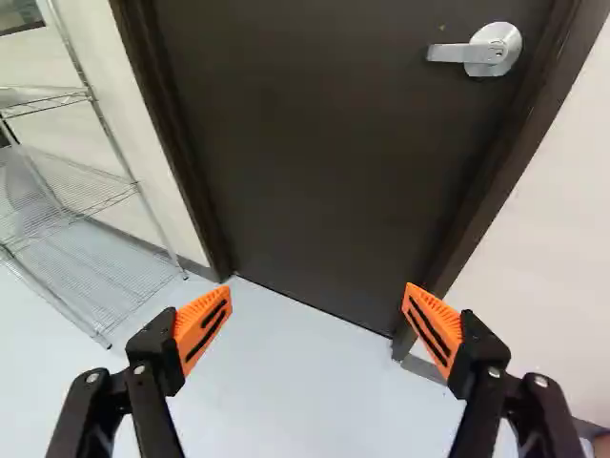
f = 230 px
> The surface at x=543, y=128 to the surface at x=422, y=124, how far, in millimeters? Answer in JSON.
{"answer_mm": 197}
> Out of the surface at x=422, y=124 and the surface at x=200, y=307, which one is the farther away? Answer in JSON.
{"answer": "surface at x=422, y=124"}
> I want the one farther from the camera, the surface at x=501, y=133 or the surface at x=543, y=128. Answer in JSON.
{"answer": "surface at x=501, y=133"}
